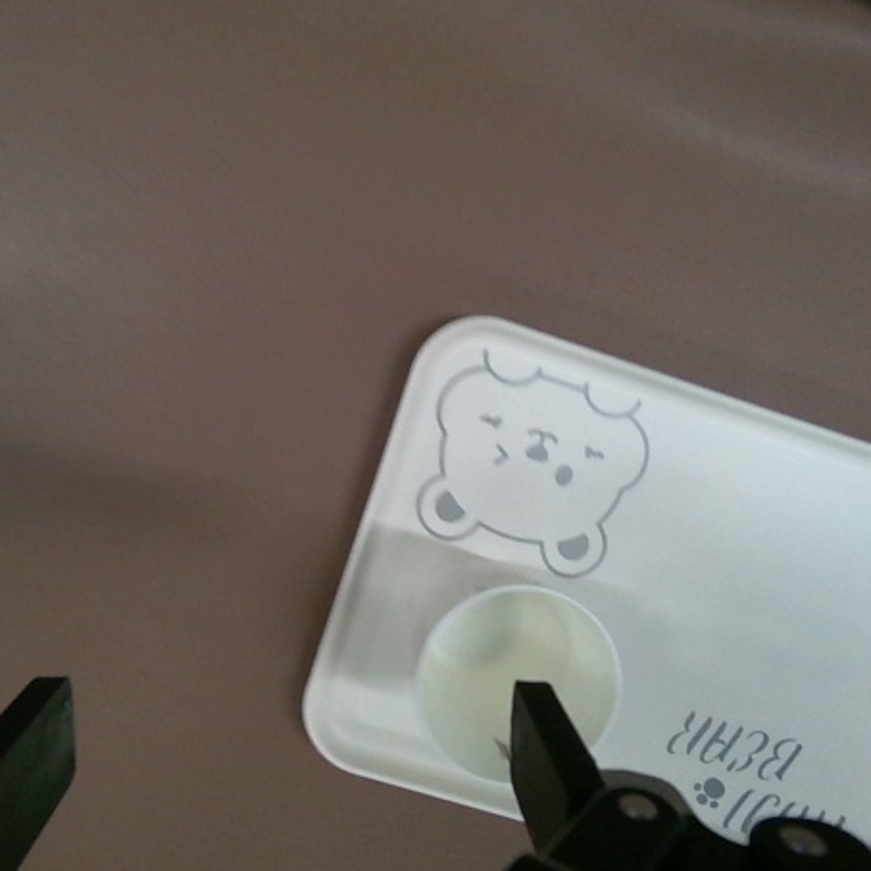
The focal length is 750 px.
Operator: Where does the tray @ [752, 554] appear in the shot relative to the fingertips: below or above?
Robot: above
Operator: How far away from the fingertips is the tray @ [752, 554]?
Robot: 11.3 in
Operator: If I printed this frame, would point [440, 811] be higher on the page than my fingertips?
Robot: no
